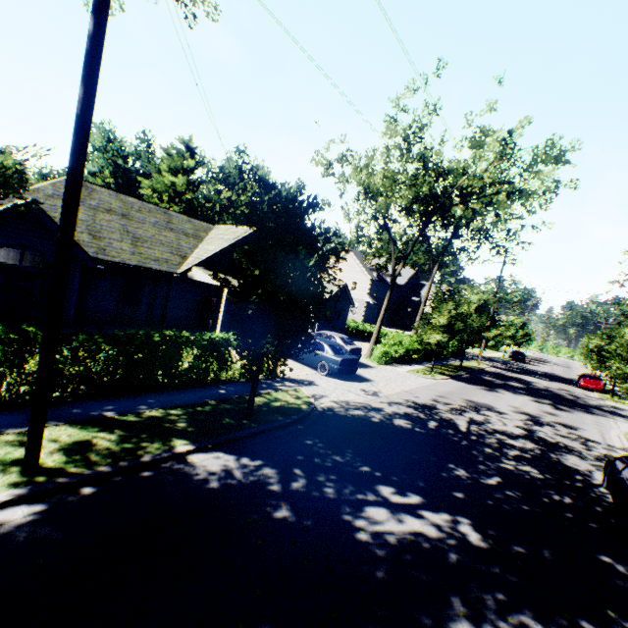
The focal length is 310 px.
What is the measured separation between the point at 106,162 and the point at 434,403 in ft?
221

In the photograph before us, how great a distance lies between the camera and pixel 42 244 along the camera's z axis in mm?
13742

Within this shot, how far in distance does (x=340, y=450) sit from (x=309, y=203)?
6580mm

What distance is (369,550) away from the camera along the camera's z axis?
17.1 ft

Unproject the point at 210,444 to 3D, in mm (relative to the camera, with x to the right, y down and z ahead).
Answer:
(-2376, 3007, 7207)

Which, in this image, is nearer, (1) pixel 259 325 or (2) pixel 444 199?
(1) pixel 259 325

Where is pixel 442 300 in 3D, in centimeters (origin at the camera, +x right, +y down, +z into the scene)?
(899, -93, 2205)

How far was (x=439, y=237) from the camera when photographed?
22625 millimetres

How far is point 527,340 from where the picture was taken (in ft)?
193

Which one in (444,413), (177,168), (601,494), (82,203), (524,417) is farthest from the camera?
(177,168)

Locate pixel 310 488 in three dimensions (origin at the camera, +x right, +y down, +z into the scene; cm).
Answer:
(-7, 364, 657)

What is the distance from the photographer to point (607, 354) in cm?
2956

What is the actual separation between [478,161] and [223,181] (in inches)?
2794

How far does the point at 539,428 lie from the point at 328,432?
1138cm

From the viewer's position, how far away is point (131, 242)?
729 inches

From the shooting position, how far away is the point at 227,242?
22.0 meters

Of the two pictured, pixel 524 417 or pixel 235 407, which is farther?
pixel 524 417

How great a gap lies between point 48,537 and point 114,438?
2.51 meters

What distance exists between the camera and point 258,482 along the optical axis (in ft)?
21.0

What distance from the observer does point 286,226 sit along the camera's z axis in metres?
8.02

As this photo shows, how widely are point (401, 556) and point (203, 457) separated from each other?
4.31m

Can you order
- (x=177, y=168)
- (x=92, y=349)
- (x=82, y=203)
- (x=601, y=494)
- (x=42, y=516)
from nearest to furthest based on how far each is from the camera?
(x=42, y=516) → (x=92, y=349) → (x=601, y=494) → (x=82, y=203) → (x=177, y=168)

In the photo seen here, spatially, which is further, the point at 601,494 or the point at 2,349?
the point at 601,494
